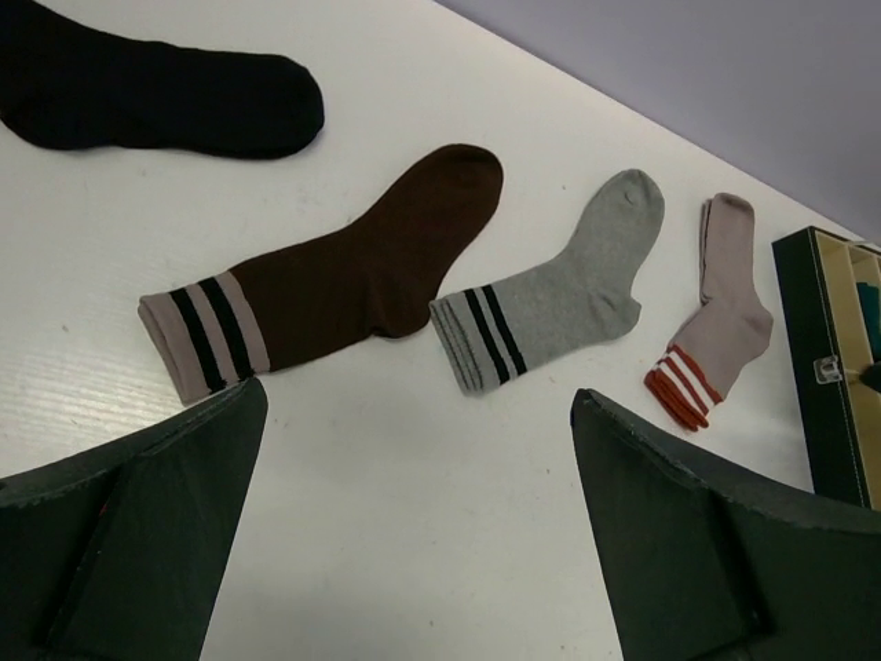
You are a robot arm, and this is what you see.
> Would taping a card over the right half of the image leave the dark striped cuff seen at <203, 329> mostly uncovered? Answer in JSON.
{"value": "yes"}
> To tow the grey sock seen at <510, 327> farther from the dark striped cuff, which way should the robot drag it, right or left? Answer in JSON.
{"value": "right"}
